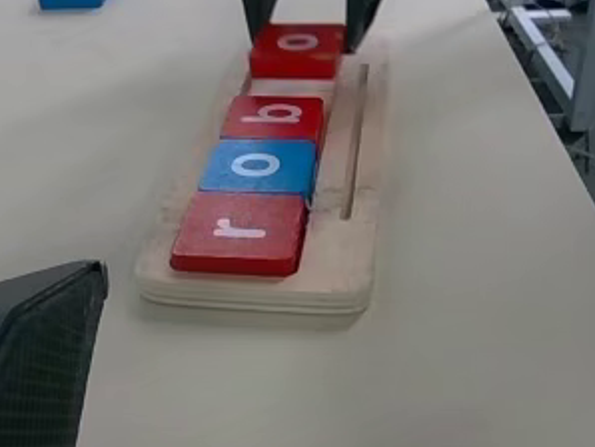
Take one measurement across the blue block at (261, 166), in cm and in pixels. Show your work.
True size ≈ 3.1 cm
Edge pixels: (208, 162), (313, 170)
Apparent size = √((313 - 208)² + (170 - 162)²) = 105 px
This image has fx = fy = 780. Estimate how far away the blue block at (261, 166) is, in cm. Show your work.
Distance from the camera = focal length × true size / apparent size = 780 × 3.1 / 105 = 23.0 cm
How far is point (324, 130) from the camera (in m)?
0.250
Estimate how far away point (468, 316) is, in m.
0.188
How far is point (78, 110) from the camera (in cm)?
27.9
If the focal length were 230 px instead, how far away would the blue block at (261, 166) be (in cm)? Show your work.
Distance from the camera = focal length × true size / apparent size = 230 × 3.1 / 105 = 6.8 cm
